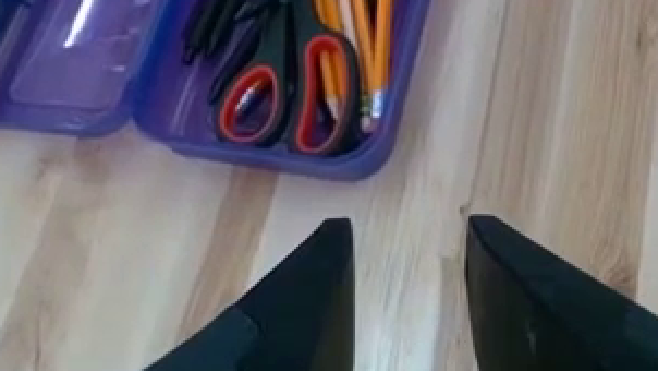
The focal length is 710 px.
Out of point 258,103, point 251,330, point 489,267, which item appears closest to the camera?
point 251,330

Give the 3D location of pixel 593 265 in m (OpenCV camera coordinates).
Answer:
(0.115, 0.034, 0.305)

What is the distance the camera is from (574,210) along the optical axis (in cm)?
31.5

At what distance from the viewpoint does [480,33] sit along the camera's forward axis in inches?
14.10

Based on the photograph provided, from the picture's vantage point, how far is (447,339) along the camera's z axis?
0.313 metres

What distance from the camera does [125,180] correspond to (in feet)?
1.289

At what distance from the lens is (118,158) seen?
399 mm

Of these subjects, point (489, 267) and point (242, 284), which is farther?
point (242, 284)

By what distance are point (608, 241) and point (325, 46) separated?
0.531 ft

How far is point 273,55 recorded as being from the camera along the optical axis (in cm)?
36.0

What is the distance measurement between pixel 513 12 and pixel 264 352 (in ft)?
1.066

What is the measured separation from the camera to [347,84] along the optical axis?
34.2cm

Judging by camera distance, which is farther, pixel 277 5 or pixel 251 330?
pixel 277 5

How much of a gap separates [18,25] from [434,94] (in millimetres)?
279

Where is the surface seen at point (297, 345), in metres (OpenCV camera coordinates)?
(-0.003, 0.015, 0.068)

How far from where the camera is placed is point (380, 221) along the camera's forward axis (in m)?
0.340

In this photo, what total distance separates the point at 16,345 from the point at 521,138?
27.8 cm

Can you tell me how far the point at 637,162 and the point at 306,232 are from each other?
0.518 feet

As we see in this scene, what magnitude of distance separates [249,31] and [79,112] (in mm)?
110

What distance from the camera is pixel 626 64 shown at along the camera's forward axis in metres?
0.330

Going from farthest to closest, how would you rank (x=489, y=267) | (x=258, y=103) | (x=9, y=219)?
(x=9, y=219) > (x=258, y=103) > (x=489, y=267)

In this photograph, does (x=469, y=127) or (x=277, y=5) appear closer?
(x=469, y=127)

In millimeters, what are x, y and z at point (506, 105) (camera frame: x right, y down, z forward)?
(87, -39, 341)
